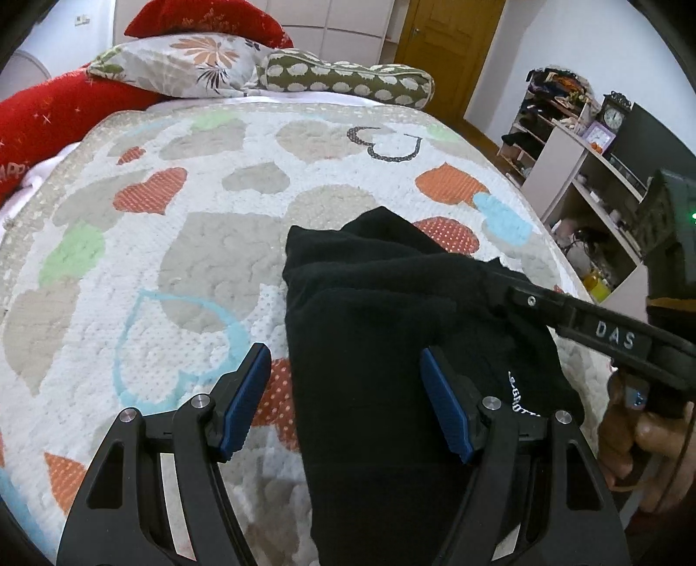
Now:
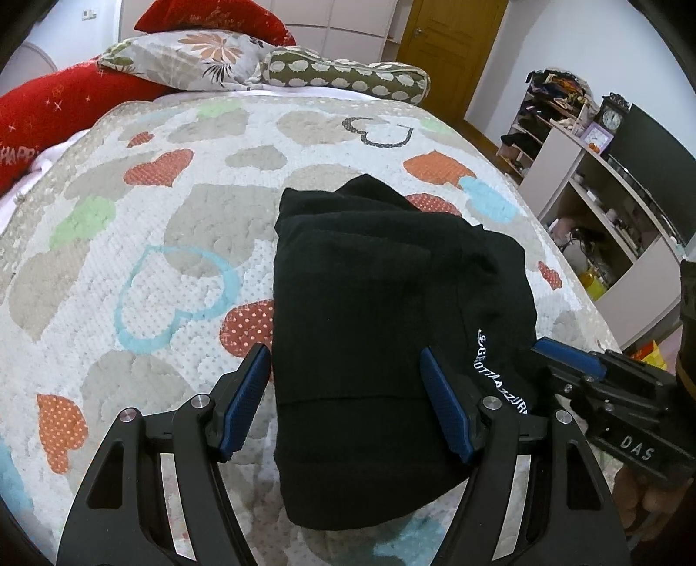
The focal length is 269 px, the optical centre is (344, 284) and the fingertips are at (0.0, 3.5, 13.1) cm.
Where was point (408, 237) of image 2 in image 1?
[430, 287]
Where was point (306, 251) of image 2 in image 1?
[319, 309]
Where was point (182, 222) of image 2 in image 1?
[177, 262]
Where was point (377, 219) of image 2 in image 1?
[395, 269]
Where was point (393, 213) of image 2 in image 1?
[412, 260]
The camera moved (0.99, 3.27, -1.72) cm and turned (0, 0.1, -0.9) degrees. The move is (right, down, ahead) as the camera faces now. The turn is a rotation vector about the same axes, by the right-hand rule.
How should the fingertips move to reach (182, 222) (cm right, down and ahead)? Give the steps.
Same point in image 1: (177, 262)
Lens distortion: too large to triangulate
Depth by eye ~ 19.0 cm
Right of the camera ~ -13.5 cm
Down from the camera ~ -5.2 cm
From the fingertips = (right, down, depth) - fingertips = (-13.5, -5.2, 19.0) - (0.0, 3.5, 13.1) = (-13.5, -8.7, 5.9) cm
If I closed now, would that point be between the fingertips? no
